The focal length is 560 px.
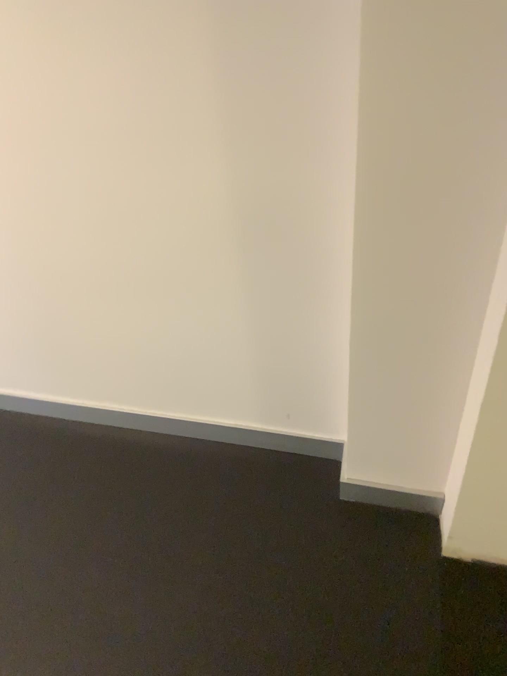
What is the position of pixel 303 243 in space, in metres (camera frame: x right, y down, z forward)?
(0.11, -0.20, 1.20)

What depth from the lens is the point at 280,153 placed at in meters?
1.08

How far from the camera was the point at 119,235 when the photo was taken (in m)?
1.32

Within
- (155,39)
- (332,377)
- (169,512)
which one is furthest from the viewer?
(169,512)

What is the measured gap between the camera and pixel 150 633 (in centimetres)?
130

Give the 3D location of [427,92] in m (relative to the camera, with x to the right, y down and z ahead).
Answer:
(0.26, -0.36, 0.83)

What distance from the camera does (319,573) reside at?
54.1 inches

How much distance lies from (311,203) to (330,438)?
2.38 feet

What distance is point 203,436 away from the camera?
1.71 meters

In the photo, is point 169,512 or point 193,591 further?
point 169,512

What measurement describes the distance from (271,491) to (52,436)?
0.74 metres

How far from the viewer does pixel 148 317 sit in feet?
4.81

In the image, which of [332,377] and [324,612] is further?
[332,377]

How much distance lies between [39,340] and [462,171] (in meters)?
1.25

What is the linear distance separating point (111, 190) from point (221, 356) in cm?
51

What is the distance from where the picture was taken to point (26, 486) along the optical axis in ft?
5.41

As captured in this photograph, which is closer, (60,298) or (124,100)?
(124,100)

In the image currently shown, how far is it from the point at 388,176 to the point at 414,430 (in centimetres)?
64

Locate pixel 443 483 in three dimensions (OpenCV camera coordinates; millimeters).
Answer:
(470, 365, 1391)

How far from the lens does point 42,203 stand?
51.7 inches

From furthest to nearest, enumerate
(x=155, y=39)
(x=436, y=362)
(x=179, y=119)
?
(x=436, y=362) → (x=179, y=119) → (x=155, y=39)

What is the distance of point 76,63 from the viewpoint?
3.51 ft

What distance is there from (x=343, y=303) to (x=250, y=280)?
0.22m
